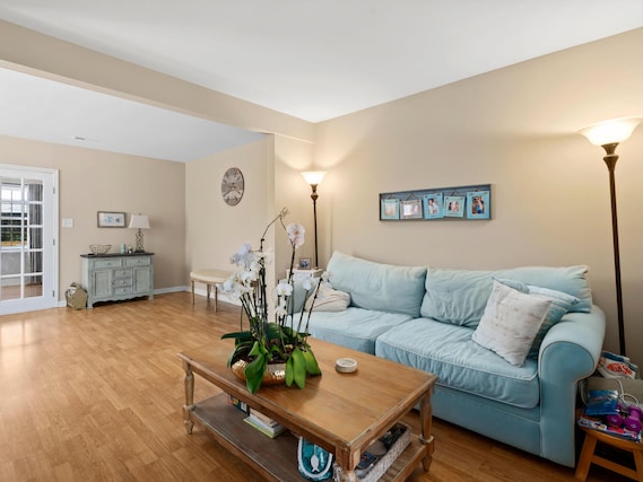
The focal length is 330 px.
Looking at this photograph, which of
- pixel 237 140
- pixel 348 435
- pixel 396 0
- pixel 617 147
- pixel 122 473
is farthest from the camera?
pixel 237 140

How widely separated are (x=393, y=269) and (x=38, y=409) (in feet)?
8.97

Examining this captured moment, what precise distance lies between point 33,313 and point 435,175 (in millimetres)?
5406

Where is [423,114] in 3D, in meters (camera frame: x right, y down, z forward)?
(0.96, -1.20, 3.16)

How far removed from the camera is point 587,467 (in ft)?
5.08

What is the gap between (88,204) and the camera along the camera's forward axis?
496 cm

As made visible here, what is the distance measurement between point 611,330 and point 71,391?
3787 millimetres

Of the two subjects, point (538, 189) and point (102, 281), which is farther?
point (102, 281)

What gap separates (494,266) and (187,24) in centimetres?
291

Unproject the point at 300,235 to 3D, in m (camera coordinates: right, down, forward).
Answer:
(-0.10, -0.02, 1.46)

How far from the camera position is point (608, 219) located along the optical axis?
233 centimetres

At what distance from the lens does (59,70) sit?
218cm

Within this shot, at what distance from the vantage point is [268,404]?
4.28ft

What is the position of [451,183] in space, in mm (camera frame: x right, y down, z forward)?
(1161, -517, 2998)

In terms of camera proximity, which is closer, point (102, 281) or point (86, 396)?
point (86, 396)

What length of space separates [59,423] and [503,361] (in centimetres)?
255

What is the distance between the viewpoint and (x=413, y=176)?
3.23m

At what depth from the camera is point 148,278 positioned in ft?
17.3

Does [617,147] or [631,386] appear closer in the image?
[631,386]

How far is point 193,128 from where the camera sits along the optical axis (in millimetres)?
4074

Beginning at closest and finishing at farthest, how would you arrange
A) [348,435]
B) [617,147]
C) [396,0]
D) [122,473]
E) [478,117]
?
[348,435]
[122,473]
[396,0]
[617,147]
[478,117]

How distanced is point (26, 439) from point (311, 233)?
117 inches

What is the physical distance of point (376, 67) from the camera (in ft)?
8.86
